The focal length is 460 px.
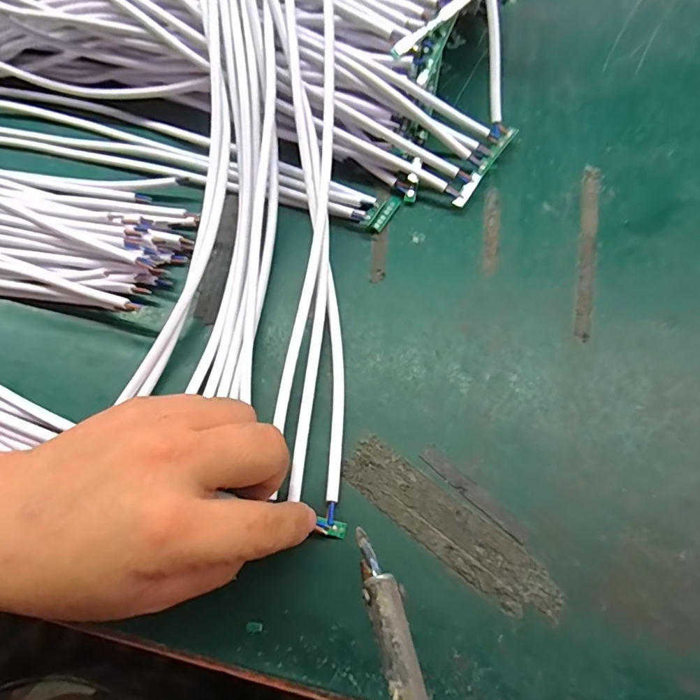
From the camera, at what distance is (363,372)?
0.265 m

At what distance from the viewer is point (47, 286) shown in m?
0.293

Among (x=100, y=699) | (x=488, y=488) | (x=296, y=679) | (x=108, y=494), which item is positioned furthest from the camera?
(x=100, y=699)

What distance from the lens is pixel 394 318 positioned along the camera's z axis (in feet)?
0.917

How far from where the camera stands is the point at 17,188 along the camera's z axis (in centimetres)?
32.6

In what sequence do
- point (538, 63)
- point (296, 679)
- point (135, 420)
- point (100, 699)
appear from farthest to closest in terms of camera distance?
point (538, 63)
point (100, 699)
point (296, 679)
point (135, 420)

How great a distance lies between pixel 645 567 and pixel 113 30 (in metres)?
0.464

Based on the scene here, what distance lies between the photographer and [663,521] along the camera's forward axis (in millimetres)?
226

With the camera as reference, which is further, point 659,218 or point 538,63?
point 538,63

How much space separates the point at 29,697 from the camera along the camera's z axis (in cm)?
26.9

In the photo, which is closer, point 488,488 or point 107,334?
point 488,488

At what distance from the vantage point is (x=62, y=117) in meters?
0.375

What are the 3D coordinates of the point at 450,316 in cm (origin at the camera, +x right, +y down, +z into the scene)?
(6.1, -2.0, 28.0)

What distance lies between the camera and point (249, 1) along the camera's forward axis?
29.4 cm

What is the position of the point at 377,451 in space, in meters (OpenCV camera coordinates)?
(0.015, 0.054, 0.247)

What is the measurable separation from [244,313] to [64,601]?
16.6cm

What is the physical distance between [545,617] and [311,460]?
0.432 feet

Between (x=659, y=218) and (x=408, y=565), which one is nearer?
(x=408, y=565)

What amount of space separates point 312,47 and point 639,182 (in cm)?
23.4

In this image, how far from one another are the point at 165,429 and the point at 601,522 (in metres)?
0.209

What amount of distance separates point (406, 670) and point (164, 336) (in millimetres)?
205

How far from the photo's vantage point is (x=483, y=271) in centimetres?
29.1

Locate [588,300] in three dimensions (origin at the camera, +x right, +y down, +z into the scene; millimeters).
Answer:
(143, -30, 276)
